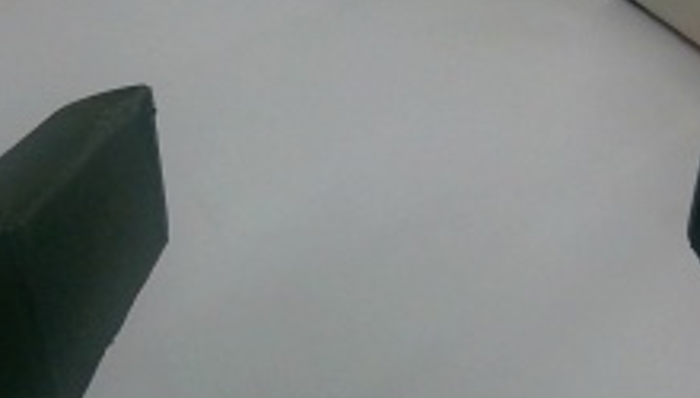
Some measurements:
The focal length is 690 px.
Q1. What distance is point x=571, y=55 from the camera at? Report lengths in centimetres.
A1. 35.7

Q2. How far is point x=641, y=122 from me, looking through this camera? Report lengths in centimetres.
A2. 33.0

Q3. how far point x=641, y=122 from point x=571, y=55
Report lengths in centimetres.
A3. 5.4

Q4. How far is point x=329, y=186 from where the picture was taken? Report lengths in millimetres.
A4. 293

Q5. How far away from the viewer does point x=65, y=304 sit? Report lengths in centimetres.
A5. 7.3

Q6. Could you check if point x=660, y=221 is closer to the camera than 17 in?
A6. yes

